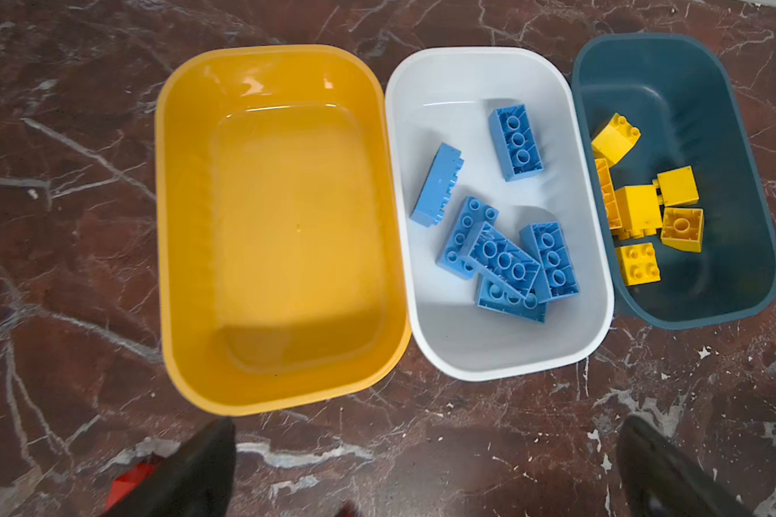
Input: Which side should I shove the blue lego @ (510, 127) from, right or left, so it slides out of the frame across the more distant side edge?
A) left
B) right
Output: B
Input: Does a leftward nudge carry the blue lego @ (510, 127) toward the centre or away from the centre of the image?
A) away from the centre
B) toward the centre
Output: B
